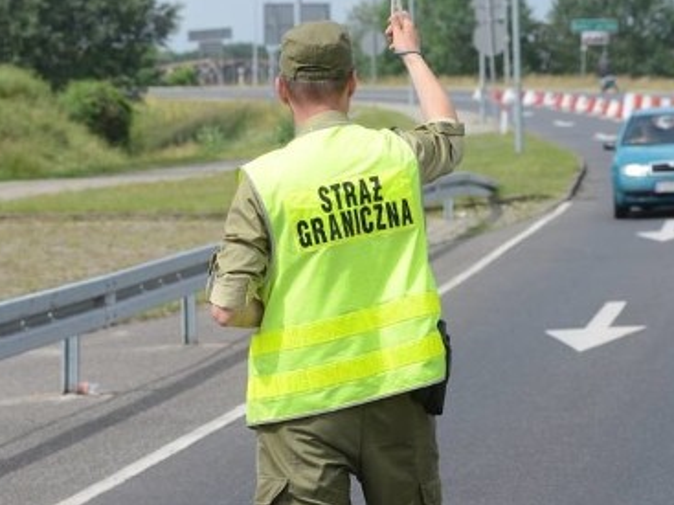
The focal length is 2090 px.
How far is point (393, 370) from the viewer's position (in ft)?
15.6

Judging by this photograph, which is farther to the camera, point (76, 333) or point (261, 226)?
point (76, 333)

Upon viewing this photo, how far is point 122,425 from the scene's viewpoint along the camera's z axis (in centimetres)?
1129

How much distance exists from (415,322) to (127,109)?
5447cm

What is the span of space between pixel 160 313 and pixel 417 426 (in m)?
13.2

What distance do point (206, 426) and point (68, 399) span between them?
1.70 meters

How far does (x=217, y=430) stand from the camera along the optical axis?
10.9 metres

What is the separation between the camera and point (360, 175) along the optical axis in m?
4.81

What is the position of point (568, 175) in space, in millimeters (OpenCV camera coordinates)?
(4012, -1338, 36229)

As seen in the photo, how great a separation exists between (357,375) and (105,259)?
1808cm

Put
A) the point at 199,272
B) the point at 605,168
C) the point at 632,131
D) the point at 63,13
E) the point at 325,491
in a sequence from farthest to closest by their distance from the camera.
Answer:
the point at 63,13 > the point at 605,168 > the point at 632,131 > the point at 199,272 > the point at 325,491

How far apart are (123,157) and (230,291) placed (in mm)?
51291

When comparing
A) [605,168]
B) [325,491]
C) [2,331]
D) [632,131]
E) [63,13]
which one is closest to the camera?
[325,491]

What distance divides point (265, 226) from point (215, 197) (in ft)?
91.3

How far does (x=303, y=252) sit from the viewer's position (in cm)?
478

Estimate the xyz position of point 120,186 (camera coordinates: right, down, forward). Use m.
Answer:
(-3.92, -1.19, 37.71)

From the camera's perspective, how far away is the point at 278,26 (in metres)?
47.9

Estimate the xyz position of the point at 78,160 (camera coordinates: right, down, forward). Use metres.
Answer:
(-6.29, -2.23, 50.68)

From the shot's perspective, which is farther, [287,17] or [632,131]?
[287,17]

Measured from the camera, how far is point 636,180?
86.2 ft

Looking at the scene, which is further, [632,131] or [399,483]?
[632,131]

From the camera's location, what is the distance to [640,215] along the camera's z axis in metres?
27.3

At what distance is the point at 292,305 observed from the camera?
189 inches
